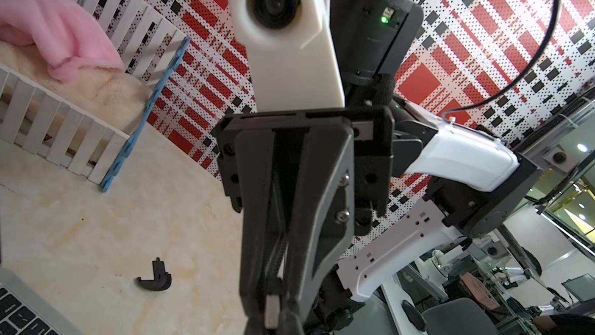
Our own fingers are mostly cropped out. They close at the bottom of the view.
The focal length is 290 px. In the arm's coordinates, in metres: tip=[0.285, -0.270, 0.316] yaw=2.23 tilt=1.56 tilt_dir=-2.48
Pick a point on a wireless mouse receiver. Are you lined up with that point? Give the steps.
Wireless mouse receiver: pixel (271, 311)
Where the gripper would land if lowered straight down: (269, 333)
Gap right in the image ≈ -0.005 m
Gap up in the image ≈ 0.001 m
Image right, in the arm's axes = (cos(yaw), sin(yaw)) = (cos(2.23), sin(2.23)) = (-0.612, 0.790)
Image up, in the arm's axes = (-sin(yaw), cos(yaw)) = (-0.790, -0.612)
Move = gap right · image right + gap up · image up = -0.005 · (-0.612, 0.790) + 0.001 · (-0.790, -0.612) = (0.002, -0.005) m
New position = tip + move = (0.285, -0.270) + (0.002, -0.005) = (0.287, -0.275) m
Distance to move = √(0.002² + (-0.005)²) = 0.005 m
Lined up (within 0.02 m)? 0.005 < 0.02, so yes
